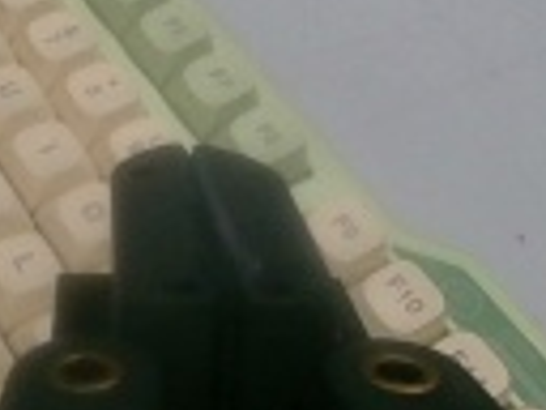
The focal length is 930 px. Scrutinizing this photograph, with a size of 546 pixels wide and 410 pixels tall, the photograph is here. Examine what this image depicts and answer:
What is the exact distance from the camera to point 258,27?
302mm

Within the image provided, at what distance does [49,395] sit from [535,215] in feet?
0.78

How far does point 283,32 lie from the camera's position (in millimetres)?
304

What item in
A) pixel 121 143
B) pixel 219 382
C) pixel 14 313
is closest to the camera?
pixel 219 382

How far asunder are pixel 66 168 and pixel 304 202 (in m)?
0.06

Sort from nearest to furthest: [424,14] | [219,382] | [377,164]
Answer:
[219,382] → [377,164] → [424,14]

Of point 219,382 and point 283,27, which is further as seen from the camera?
point 283,27

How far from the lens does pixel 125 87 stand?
0.694 feet

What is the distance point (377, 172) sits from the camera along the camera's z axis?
27.7 centimetres

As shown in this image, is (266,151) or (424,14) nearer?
(266,151)

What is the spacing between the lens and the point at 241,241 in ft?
0.30

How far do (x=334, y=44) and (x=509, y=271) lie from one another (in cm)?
9.2

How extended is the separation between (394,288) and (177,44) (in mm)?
78

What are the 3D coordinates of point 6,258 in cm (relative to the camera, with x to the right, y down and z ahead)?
(-5.3, 1.1, 17.8)

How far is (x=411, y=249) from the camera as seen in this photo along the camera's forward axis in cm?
21.7

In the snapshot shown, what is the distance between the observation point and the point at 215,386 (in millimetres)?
83

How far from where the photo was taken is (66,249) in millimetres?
186

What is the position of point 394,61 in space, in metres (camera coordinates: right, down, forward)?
(0.038, -0.047, 0.314)

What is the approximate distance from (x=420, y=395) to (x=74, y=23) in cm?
16.8

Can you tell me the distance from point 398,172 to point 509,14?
0.11m

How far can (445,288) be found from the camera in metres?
0.21

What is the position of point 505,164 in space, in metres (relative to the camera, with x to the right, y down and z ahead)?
(0.069, -0.013, 0.300)

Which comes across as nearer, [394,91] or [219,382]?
[219,382]
